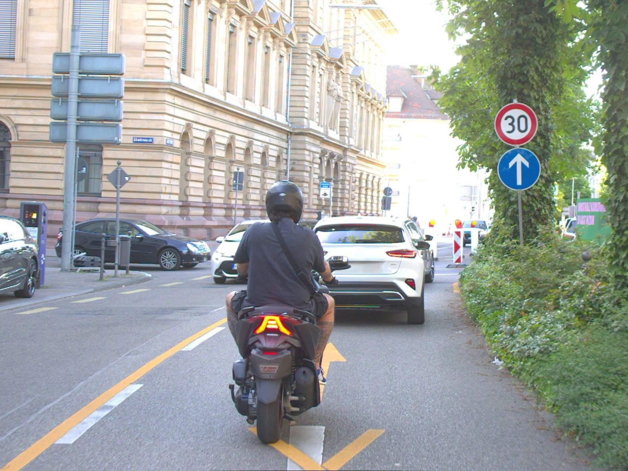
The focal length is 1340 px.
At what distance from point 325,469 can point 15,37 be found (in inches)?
1619

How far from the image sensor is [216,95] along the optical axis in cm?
4974

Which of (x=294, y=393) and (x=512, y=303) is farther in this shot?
(x=512, y=303)

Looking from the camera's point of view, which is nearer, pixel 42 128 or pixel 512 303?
pixel 512 303

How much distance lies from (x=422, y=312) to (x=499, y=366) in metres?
4.58

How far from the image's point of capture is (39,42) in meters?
46.6

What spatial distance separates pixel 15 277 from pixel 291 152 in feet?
142

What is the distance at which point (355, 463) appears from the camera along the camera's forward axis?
832 cm

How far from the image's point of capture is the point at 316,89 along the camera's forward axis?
222 ft

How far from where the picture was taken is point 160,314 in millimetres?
20315

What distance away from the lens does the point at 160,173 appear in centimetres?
4595

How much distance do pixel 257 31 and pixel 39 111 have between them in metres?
14.0

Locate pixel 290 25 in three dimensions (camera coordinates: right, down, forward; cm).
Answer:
(-110, -973, 6276)

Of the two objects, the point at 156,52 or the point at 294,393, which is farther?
the point at 156,52

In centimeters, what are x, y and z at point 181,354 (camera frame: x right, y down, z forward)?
(-142, 126, 1442)

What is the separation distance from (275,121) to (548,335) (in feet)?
158

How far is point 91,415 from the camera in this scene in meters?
10.1

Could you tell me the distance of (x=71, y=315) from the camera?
20460 millimetres

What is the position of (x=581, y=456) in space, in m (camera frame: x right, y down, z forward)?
(1.71, 1.40, 8.61)

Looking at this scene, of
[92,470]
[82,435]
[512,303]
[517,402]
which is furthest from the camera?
[512,303]

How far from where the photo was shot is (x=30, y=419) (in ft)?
32.3

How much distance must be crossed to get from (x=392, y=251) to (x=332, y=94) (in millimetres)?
57197

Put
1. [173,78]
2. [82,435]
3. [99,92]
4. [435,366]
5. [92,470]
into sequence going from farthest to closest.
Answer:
[173,78], [99,92], [435,366], [82,435], [92,470]
